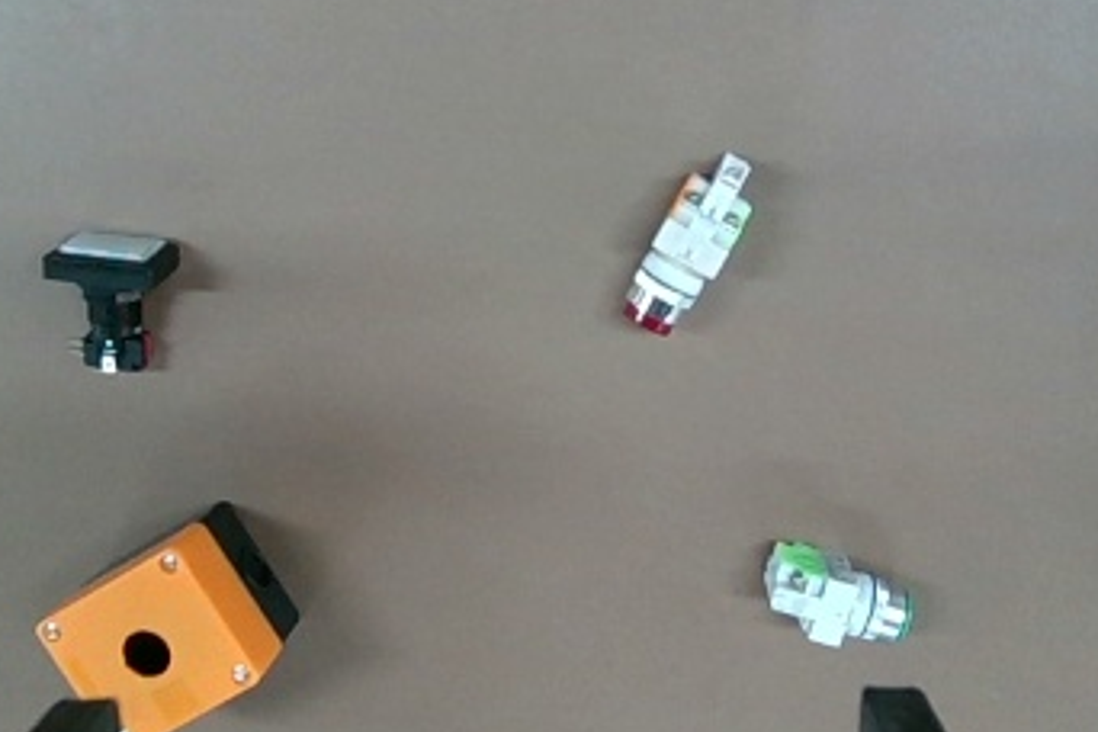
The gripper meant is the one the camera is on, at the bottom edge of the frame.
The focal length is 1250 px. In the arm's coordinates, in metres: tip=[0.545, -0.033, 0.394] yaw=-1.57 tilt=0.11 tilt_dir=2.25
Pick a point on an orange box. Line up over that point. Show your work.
Orange box: at (178, 630)
Spot straight below the gripper: (629, 251)
Error right in the picture: about -0.193 m
Error up in the picture: about -0.154 m
Picture right, in the arm's axes = (cos(yaw), sin(yaw)) = (cos(-1.57), sin(-1.57)) = (0.001, -1.000)
Picture up, in the arm's axes = (-sin(yaw), cos(yaw)) = (1.000, 0.001)
Move = error right * picture right + error up * picture up = -0.193 * (0.001, -1.000) + (-0.154) * (1.000, 0.001) = (-0.154, 0.193) m
New position = tip + move = (0.545, -0.033) + (-0.154, 0.193) = (0.391, 0.160) m
Length of the move = sqrt((-0.154)^2 + 0.193^2) = 0.247 m
Lined up to begin with (within 0.02 m)? 0.247 >= 0.02, so no
